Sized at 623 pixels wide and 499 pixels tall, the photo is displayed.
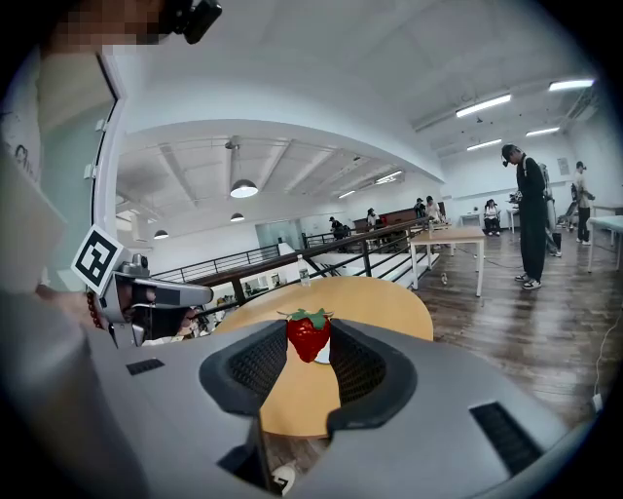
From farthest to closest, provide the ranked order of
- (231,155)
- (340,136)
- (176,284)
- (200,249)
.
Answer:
(200,249)
(231,155)
(340,136)
(176,284)

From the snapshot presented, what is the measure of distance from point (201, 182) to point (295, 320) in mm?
5605

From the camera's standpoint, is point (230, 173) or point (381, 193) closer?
point (230, 173)

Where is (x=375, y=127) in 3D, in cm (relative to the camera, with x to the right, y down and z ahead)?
(99.1, -187.8, 178.7)

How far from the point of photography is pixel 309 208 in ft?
22.910

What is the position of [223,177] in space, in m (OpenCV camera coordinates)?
(-2.860, -2.315, 4.125)

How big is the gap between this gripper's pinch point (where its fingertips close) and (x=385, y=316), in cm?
54.3

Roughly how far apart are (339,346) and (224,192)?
644.6 cm

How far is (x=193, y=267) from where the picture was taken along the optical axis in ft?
16.347

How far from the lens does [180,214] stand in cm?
466.0

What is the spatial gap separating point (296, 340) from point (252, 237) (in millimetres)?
6462

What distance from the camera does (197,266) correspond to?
505.6 cm

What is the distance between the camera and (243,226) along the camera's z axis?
19.239 ft

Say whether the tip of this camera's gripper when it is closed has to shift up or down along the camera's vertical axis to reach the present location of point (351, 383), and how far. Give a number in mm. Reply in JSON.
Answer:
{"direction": "down", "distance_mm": 26}

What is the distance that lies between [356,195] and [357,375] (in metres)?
7.239

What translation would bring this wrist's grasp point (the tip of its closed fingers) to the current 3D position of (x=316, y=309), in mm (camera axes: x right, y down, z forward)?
(35, 245, 586)

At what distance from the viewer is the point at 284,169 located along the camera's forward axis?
15.758 ft

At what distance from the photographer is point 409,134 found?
253.9cm

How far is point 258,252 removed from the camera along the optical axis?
20.184 ft

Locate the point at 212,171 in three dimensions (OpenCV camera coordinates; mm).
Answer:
(-2895, -2289, 3570)

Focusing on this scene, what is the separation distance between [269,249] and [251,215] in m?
1.620

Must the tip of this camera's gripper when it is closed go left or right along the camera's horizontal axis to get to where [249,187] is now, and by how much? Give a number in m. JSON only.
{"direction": "left", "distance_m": 1.087}

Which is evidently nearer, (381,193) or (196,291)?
(196,291)

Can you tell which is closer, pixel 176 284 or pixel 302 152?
pixel 176 284

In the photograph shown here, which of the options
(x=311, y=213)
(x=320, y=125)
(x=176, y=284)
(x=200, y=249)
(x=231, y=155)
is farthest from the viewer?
(x=311, y=213)

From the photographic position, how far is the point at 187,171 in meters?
3.060

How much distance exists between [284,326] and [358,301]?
66.3cm
